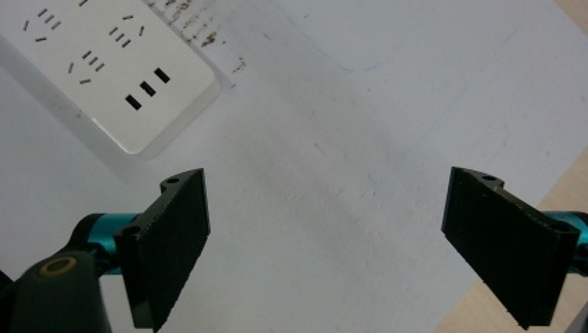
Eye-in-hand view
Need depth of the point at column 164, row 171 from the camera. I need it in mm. approx. 241 millimetres
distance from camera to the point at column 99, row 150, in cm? approx. 23.7 centimetres
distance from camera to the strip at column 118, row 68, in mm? approx. 214 millimetres
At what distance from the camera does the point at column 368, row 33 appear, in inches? approx. 10.4 inches
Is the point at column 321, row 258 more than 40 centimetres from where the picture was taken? no
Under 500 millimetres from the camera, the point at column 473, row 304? yes
